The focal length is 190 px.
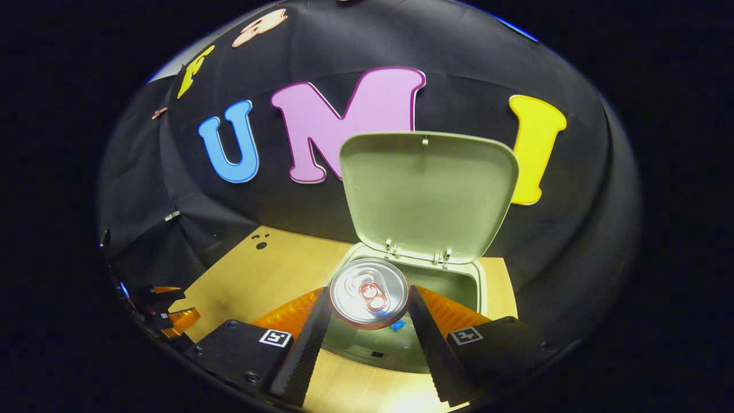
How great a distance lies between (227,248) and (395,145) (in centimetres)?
109.6

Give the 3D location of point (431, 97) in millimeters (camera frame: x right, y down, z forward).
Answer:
(115, -235, 255)

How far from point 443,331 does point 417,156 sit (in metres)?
0.162

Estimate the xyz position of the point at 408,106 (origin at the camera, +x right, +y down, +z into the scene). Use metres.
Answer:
(0.075, -0.221, 0.278)

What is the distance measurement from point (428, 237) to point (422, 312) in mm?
135

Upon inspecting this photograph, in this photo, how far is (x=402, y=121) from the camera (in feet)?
0.983

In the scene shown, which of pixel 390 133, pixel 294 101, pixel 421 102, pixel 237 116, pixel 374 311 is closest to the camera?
pixel 374 311

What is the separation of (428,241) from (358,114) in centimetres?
28.8

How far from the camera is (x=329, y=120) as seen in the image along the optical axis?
333 mm

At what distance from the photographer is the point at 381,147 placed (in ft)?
0.564

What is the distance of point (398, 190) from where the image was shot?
200 millimetres

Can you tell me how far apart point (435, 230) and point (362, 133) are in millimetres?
150

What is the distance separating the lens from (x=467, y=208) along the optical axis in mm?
176

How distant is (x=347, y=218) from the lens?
1.803 ft

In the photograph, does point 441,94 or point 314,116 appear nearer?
point 441,94

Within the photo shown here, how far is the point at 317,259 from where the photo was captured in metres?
0.619

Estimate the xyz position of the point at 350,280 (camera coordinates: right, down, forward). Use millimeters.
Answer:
(-13, 58, 132)

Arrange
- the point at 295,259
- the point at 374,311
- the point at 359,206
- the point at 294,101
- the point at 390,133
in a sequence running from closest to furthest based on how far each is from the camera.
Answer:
the point at 374,311 < the point at 390,133 < the point at 359,206 < the point at 294,101 < the point at 295,259

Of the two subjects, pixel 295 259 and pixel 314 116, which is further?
pixel 295 259

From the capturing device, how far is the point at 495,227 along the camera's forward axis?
172mm

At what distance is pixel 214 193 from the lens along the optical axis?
2.109 ft

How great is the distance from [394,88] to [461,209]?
270 millimetres

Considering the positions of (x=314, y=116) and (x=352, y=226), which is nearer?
(x=314, y=116)
